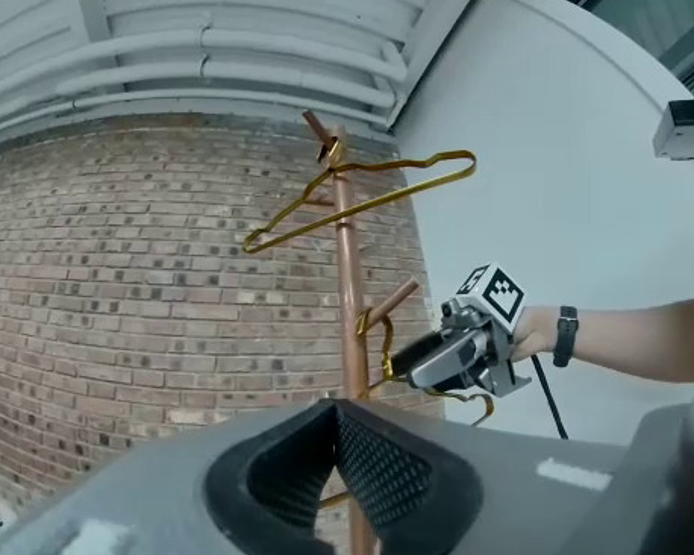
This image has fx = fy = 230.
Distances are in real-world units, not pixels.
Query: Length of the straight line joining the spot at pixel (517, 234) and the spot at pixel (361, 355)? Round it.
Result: approx. 69cm
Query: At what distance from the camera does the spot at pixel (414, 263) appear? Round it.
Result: approx. 104cm
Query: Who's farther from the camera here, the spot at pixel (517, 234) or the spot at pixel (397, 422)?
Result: the spot at pixel (517, 234)
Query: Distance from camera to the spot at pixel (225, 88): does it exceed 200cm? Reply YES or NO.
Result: NO
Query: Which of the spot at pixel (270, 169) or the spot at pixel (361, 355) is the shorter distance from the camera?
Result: the spot at pixel (361, 355)
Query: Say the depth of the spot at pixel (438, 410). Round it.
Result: approx. 84cm
